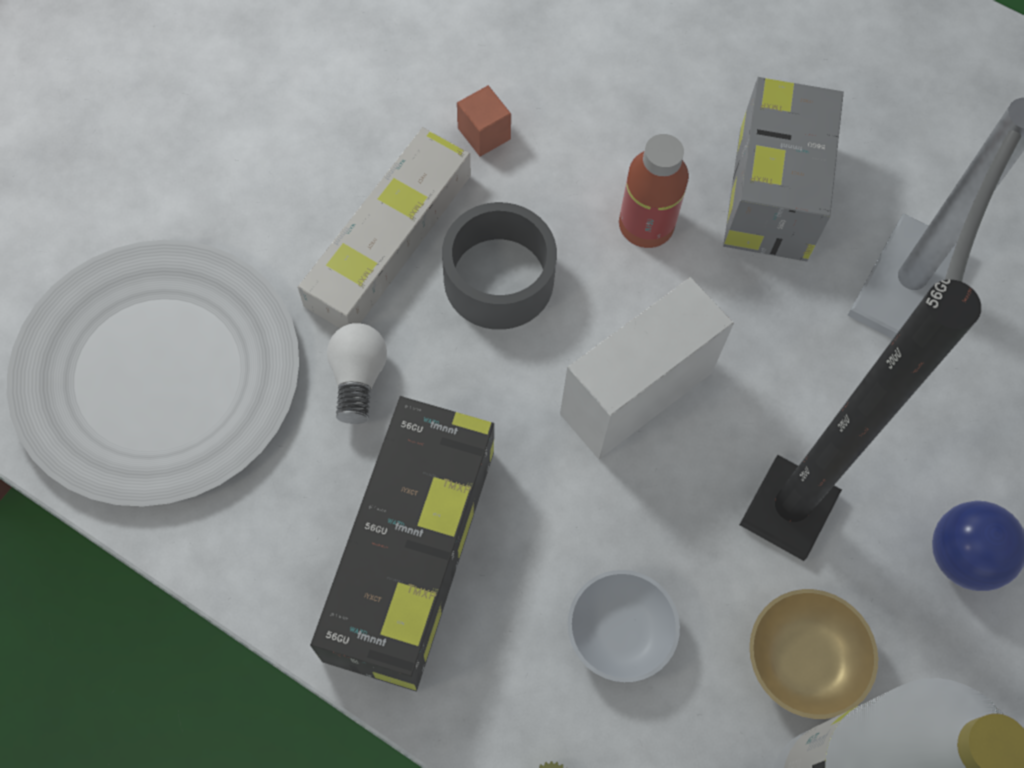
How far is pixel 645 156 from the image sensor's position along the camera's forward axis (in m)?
0.949

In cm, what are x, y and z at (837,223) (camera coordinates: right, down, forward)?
(27.8, -13.7, 105.6)

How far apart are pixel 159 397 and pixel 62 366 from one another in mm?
82

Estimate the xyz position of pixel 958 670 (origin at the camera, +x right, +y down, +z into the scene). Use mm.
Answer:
(331, 212, 915)

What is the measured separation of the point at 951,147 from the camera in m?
1.087

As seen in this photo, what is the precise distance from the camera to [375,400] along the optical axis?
986mm

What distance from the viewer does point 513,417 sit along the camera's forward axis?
3.225 ft

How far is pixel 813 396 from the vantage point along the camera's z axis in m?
0.995

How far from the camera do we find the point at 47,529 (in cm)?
180.3

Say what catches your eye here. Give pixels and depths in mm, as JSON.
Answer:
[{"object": "bulb", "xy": [355, 369], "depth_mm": 953}, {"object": "box", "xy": [405, 544], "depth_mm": 871}]

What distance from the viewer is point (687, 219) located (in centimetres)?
105.5

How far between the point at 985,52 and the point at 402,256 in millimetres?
569

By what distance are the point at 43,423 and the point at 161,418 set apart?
0.292 ft

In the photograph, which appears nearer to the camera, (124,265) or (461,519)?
(461,519)

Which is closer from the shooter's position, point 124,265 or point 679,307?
point 679,307

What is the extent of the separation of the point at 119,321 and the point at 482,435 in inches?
12.83

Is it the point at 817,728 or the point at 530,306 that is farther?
the point at 530,306

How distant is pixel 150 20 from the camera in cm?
112.1
